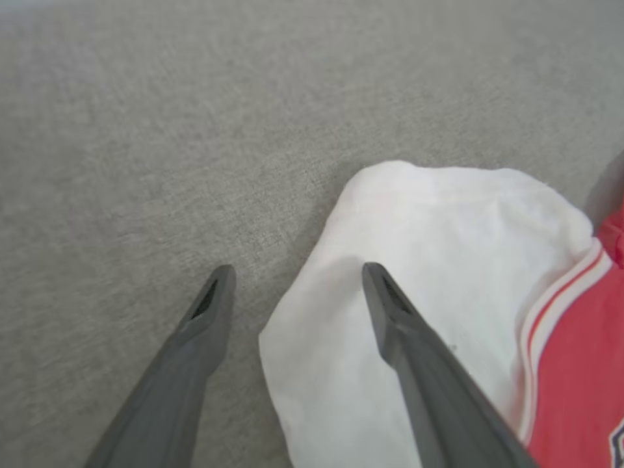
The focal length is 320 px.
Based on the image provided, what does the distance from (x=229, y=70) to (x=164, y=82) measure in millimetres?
28

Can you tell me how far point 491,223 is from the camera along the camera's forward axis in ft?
0.519

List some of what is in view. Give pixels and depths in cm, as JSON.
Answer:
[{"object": "sleeve", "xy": [439, 260], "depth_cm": 14.7}]

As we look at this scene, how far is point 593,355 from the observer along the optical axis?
17.0 cm

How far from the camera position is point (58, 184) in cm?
10.8

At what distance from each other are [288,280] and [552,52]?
0.244m

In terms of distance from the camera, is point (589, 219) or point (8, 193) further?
point (589, 219)

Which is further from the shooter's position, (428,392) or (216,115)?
(216,115)

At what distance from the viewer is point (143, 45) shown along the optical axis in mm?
125

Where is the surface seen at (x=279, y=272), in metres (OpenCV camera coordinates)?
(-0.013, 0.015, 0.128)

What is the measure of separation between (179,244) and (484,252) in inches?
5.40

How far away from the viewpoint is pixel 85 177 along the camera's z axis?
0.366 ft

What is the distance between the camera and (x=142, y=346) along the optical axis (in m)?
0.109

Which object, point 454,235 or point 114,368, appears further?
point 454,235

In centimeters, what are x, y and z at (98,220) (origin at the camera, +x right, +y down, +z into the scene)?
(-7.6, -0.5, 11.1)

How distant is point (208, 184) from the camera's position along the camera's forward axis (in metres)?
0.125

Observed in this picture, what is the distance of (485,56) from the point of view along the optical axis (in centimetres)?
19.0

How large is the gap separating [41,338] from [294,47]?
0.154 meters
